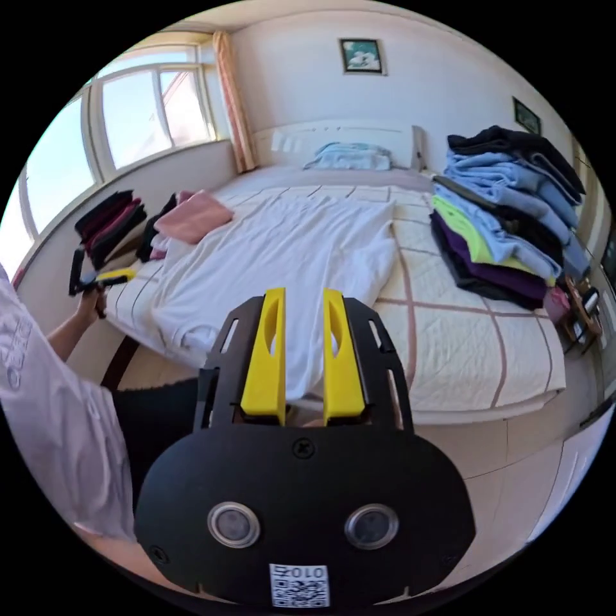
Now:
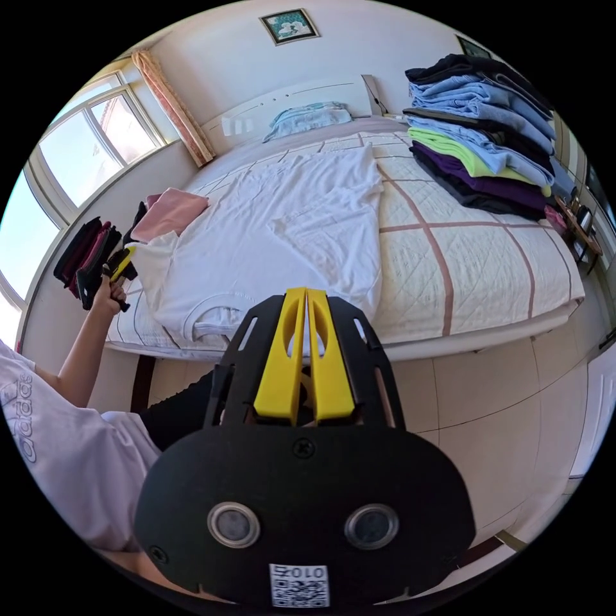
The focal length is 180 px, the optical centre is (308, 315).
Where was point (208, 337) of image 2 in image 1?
[193, 349]
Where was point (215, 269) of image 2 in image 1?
[217, 290]
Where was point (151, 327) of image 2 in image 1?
[146, 318]
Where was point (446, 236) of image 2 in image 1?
[427, 318]
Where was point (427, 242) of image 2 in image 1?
[405, 320]
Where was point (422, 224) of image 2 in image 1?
[408, 302]
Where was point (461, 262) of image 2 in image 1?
[432, 346]
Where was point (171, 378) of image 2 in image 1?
[151, 363]
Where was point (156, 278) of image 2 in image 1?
[163, 276]
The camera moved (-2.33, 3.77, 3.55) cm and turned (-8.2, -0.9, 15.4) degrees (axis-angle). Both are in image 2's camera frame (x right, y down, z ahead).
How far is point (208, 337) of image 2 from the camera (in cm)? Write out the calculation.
Match in image 1: (193, 349)
Lens distortion: too large to triangulate
Depth ≈ 31.3 cm
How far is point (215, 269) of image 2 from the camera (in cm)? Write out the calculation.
Match in image 1: (217, 290)
Lens distortion: too large to triangulate
Depth ≈ 31.5 cm
